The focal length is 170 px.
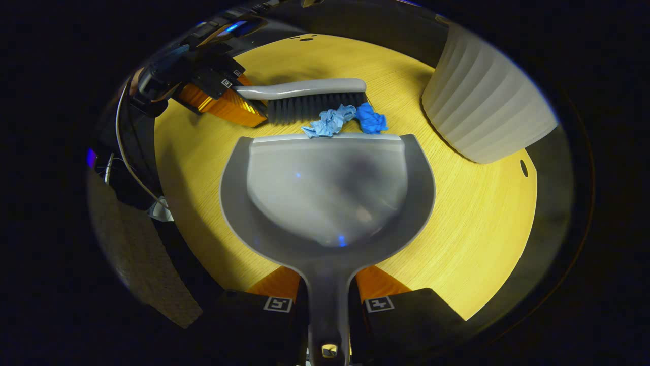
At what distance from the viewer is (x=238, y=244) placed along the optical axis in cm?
18.0

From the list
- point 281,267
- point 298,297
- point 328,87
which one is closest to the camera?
point 298,297

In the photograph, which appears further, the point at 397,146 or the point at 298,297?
the point at 397,146

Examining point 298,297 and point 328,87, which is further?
point 328,87

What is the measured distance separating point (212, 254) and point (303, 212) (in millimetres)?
163

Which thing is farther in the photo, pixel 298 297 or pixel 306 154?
pixel 306 154

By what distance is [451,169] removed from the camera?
0.638ft

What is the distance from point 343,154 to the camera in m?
0.18

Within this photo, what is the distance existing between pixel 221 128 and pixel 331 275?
0.30 m

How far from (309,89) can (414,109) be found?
186 mm

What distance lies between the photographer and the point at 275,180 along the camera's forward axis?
7.05 inches

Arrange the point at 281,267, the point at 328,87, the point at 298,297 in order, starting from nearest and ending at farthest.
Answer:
the point at 298,297 < the point at 281,267 < the point at 328,87

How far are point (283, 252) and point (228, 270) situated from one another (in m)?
0.12

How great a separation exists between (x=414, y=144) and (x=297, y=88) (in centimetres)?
15.9

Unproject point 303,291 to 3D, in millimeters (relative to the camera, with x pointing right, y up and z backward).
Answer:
(-14, -76, -84)

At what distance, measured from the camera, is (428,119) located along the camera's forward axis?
0.22m

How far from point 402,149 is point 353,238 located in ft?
0.44

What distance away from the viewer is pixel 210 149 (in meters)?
0.22

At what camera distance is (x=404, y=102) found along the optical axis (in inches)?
8.92

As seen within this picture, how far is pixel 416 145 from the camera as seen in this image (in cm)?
16.3

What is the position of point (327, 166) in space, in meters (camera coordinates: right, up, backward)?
(0.001, 0.025, -0.180)

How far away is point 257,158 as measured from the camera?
18.4cm

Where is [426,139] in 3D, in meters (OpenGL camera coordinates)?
(0.157, 0.085, -0.209)
